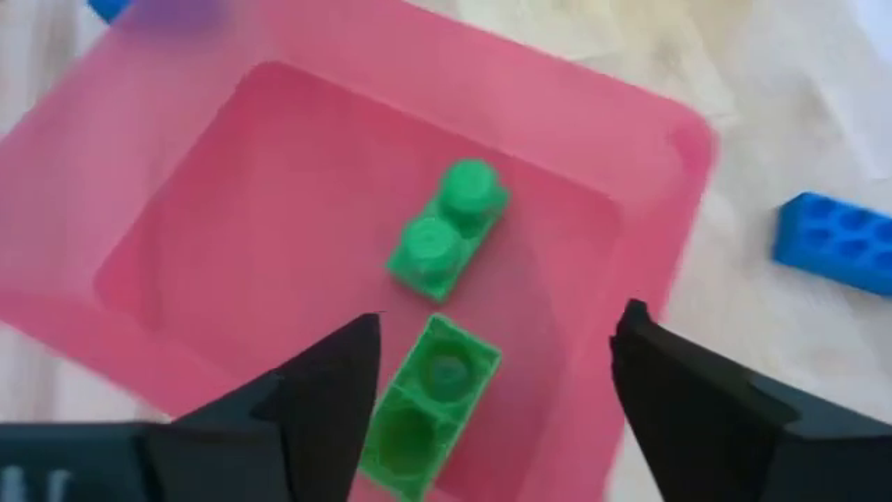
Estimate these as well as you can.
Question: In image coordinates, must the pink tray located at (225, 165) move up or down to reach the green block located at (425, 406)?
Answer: Down

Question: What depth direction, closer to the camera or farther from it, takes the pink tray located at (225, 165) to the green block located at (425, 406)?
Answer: Closer

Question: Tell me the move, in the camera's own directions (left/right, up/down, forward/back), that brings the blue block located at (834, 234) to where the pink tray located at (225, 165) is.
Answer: Left: 30.1 centimetres, up: 4.0 centimetres, forward: 4.0 centimetres

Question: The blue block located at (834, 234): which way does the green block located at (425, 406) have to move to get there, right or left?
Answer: Right

